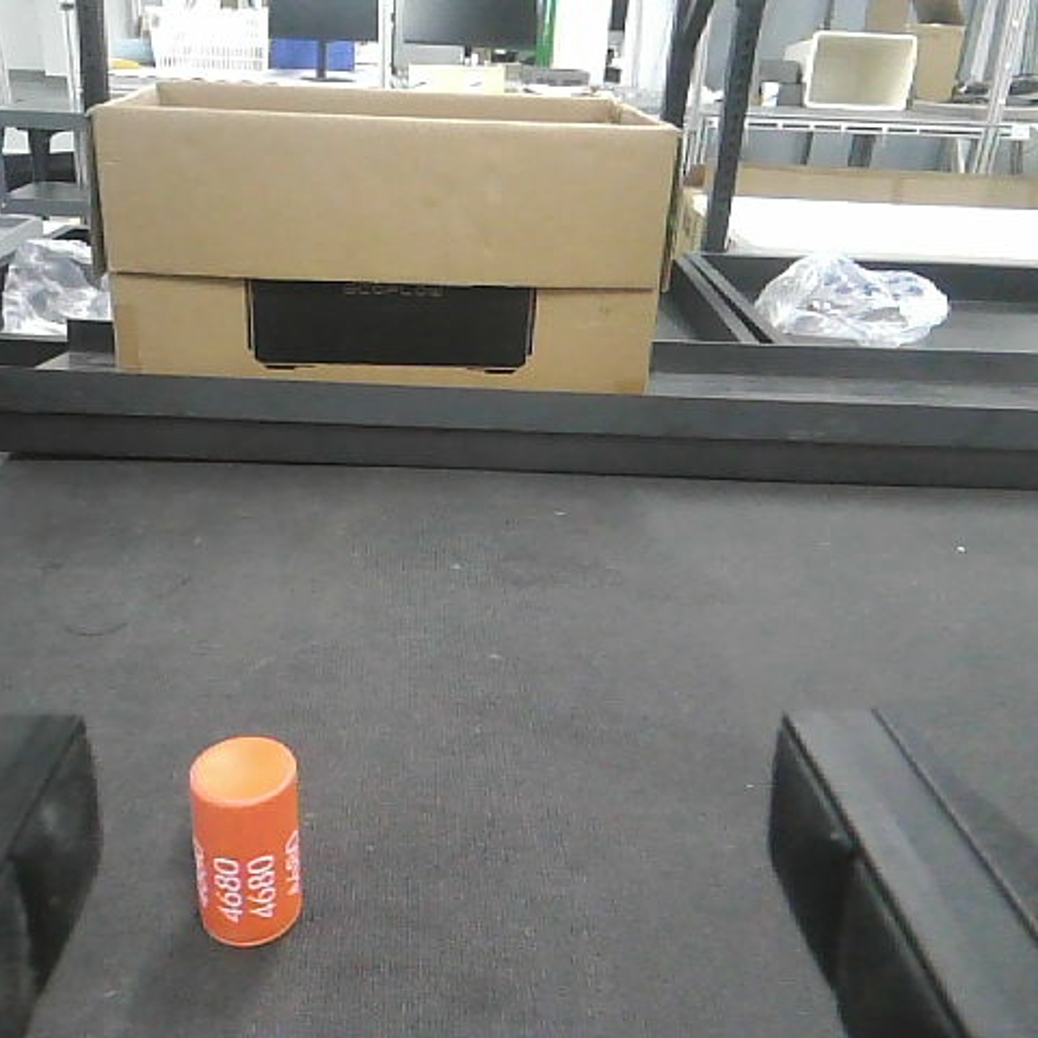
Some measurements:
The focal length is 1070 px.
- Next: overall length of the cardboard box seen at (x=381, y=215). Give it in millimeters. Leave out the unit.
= 452
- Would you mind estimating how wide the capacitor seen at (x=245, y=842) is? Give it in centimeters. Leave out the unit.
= 4.3
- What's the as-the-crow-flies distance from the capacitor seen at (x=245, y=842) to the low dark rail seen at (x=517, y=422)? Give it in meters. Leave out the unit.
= 0.520
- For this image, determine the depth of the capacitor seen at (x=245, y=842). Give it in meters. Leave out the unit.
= 0.432
